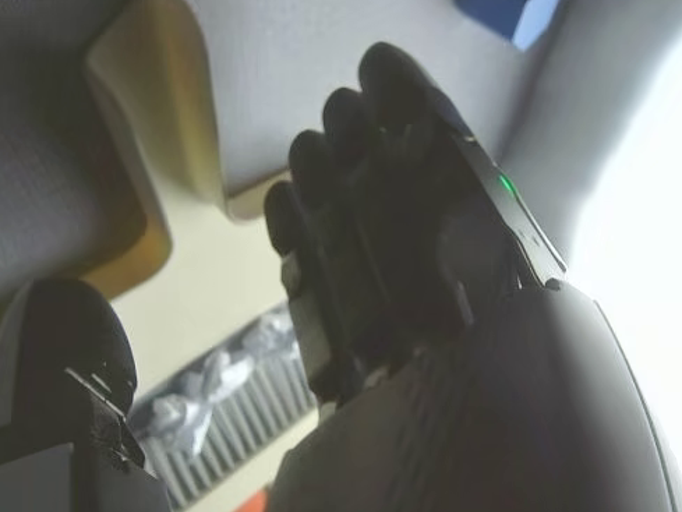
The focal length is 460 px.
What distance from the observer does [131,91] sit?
14.7cm

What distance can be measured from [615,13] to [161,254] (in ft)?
1.10

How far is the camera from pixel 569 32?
34.6cm

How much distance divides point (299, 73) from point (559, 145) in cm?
28.8

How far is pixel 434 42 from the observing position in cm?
24.5

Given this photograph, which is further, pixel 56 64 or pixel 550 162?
pixel 550 162

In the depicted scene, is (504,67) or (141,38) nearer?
(141,38)

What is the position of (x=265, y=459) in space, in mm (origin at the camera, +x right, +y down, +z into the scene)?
(-59, 159, 351)

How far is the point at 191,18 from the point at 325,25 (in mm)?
59

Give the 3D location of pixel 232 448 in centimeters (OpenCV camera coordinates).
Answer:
(-7.9, 13.9, 32.8)

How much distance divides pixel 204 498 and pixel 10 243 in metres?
0.24

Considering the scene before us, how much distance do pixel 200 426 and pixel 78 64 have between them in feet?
0.65

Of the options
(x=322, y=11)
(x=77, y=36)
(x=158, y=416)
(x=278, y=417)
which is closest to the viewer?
(x=77, y=36)

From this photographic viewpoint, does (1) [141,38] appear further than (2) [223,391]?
No

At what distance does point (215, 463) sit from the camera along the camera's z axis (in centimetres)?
32.1

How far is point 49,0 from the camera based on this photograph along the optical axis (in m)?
0.12

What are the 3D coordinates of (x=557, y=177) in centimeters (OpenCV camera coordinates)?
(19.5, -7.1, 41.0)

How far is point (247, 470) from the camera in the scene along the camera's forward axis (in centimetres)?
34.1

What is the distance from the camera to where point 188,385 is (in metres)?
0.27

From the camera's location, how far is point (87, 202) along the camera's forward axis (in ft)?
0.54

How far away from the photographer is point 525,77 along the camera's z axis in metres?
0.35

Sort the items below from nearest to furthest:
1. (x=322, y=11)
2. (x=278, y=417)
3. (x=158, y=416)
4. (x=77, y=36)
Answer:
(x=77, y=36), (x=322, y=11), (x=158, y=416), (x=278, y=417)

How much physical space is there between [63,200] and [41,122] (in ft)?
0.09
